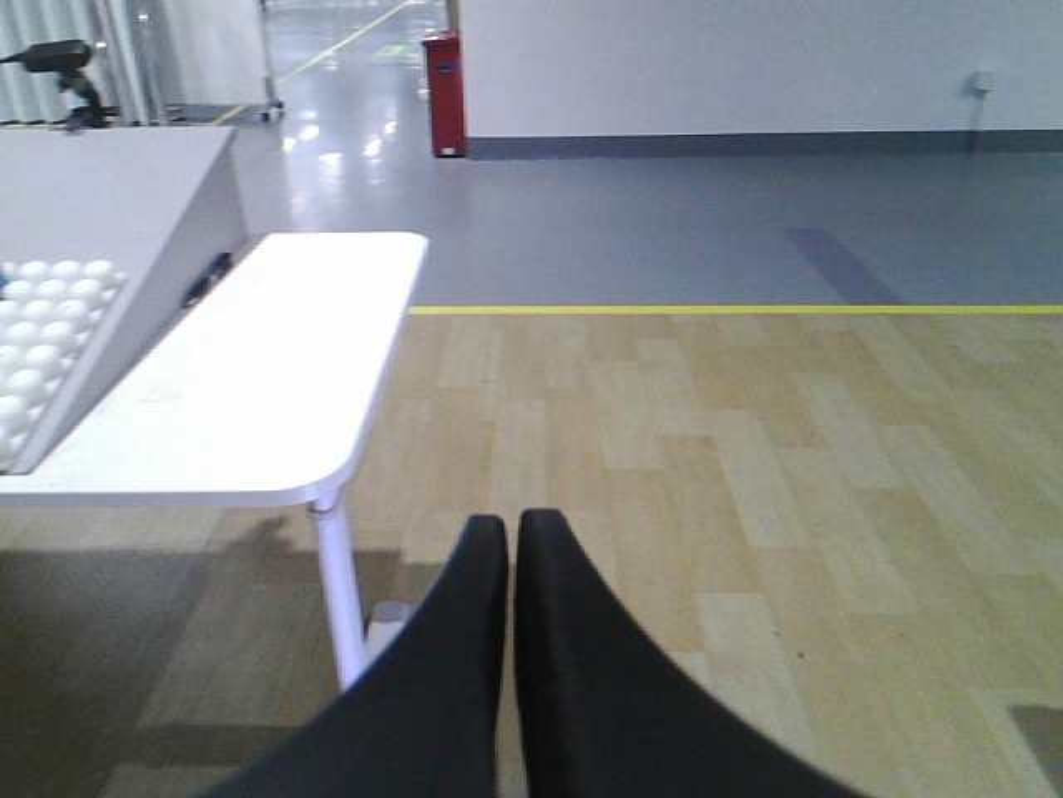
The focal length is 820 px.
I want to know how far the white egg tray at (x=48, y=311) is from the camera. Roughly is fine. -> 726 millimeters.
